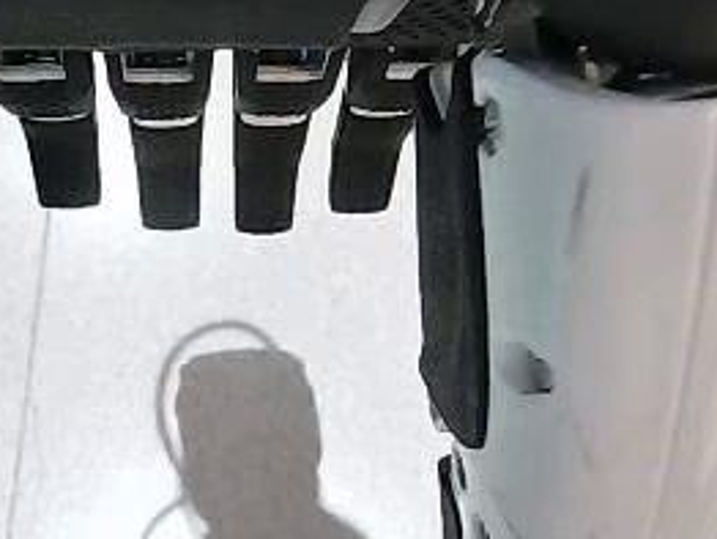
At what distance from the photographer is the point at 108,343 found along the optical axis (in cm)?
59.1

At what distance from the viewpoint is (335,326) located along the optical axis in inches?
24.06

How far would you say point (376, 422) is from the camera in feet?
1.944

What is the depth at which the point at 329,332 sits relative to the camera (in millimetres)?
609

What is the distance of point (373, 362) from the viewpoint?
0.606 meters

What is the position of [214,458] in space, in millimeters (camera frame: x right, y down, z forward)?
(-96, 125, 574)

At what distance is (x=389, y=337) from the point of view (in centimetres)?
61.2

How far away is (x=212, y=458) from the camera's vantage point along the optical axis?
57.4cm

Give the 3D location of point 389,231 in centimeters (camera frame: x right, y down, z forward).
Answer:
(1.9, -2.7, 63.6)

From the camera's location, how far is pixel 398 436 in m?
0.591

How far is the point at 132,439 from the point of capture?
1.877 feet

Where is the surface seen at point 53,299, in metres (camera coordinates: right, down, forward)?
(-0.215, 0.021, 0.596)
